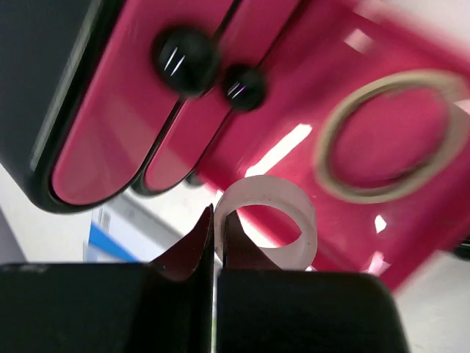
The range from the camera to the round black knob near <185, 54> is 10 cm.
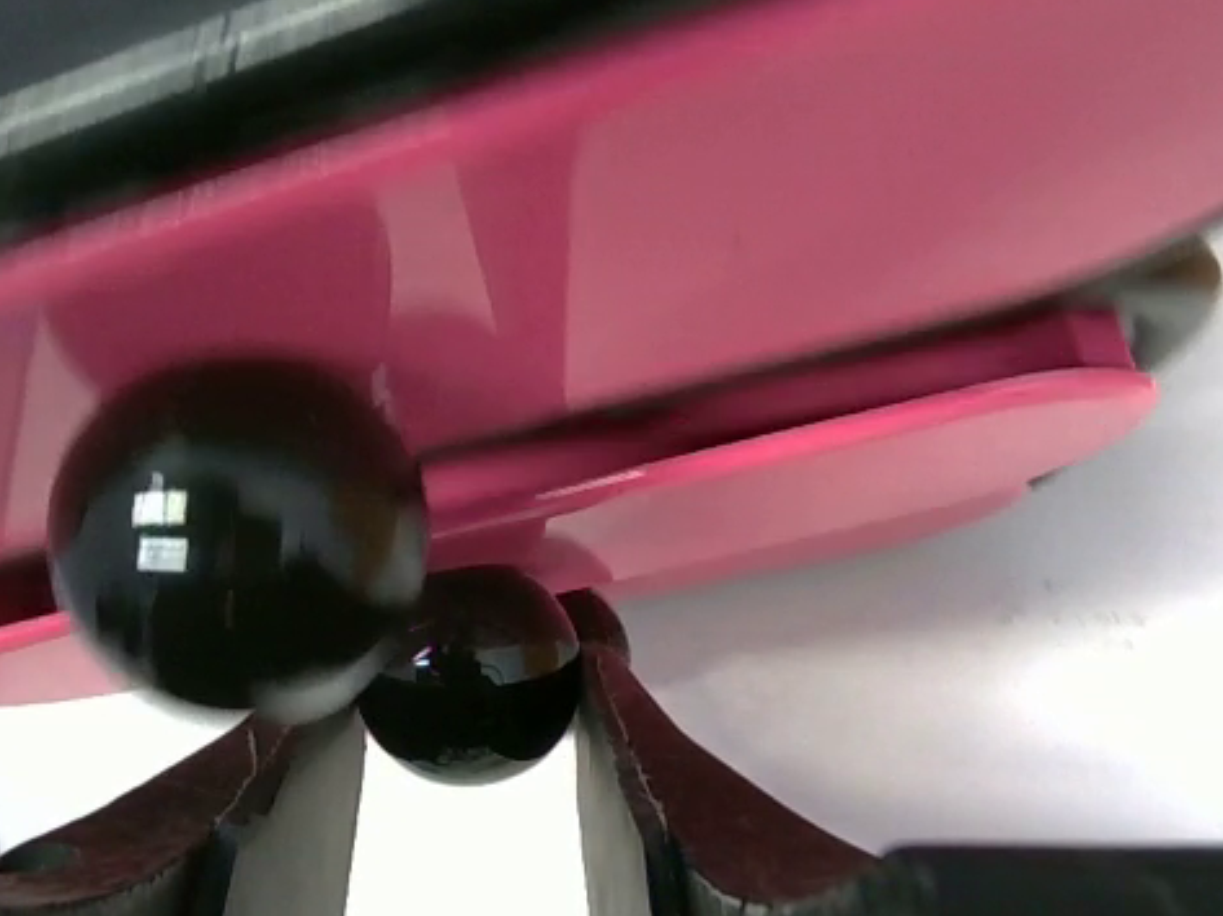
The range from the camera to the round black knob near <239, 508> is 7 cm.
